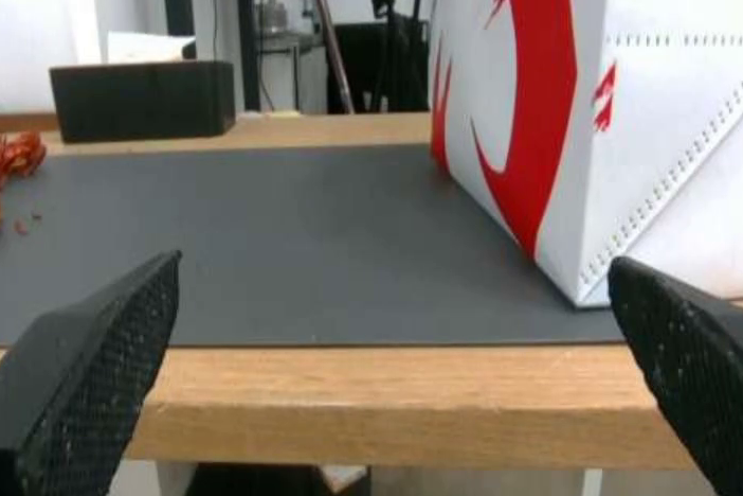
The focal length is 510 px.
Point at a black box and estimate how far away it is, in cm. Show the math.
Pixel: (163, 100)
Edge pixels: (55, 105), (233, 97)
Size in pixels = sqrt((233 - 55)**2 + (105 - 97)**2) = 178 px
Physical size ~ 23.7 cm
Depth = focal length * physical size / size in pixels = 510 * 23.7 / 178 = 67.9 cm
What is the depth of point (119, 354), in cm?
9.3
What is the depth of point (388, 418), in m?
0.190
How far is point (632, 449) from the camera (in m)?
0.180
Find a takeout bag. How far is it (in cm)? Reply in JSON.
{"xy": [642, 49], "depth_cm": 21.2}
